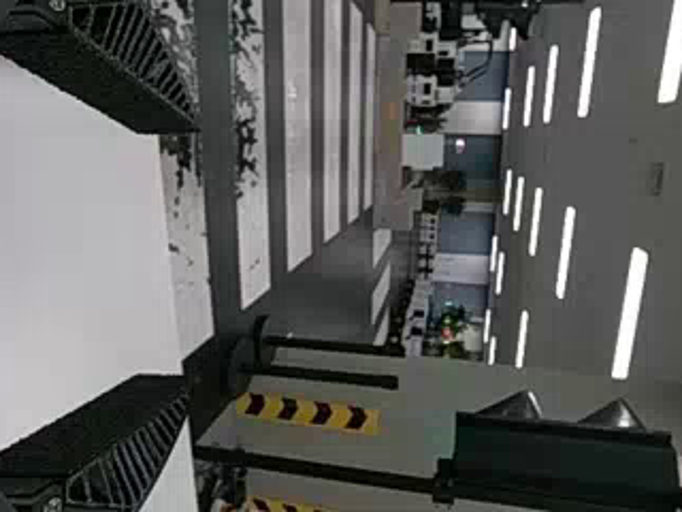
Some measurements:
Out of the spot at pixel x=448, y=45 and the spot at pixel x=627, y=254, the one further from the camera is the spot at pixel x=448, y=45.
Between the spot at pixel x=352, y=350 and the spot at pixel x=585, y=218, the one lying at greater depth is the spot at pixel x=585, y=218.
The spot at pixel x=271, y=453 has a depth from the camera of 2.63 meters.
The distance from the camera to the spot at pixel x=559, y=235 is 6.49 meters.
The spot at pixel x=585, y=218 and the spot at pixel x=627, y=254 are 1.42 meters apart.
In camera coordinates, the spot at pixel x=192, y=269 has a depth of 2.09 meters.
